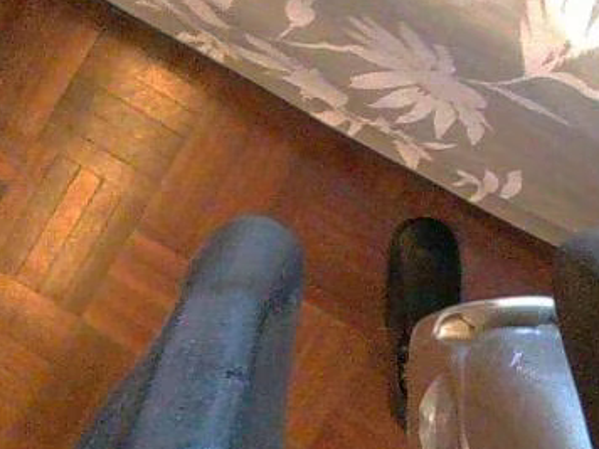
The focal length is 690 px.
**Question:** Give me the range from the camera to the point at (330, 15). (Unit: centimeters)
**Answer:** Around 31.4 cm.

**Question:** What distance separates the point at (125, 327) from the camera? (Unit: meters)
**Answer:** Somewhere near 0.688 m.

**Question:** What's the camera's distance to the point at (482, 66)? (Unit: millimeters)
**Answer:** Looks like 282 mm.

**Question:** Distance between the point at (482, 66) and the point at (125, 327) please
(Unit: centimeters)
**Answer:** Roughly 50.5 cm.

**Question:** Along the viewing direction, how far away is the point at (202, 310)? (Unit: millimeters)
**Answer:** Estimated at 75 mm.

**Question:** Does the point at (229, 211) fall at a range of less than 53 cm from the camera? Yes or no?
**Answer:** No

